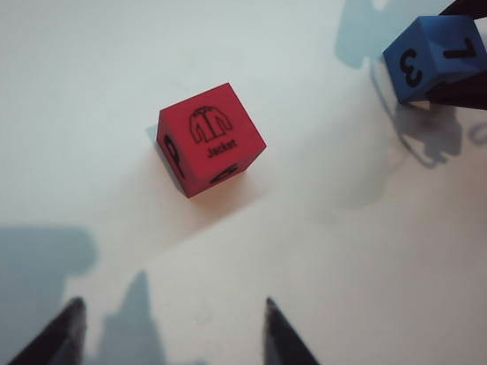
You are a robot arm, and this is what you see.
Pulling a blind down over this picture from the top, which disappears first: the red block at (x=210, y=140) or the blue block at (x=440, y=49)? the blue block
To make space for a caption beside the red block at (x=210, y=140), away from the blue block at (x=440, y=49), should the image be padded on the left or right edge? left
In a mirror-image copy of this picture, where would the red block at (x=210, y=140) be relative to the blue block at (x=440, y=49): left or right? right
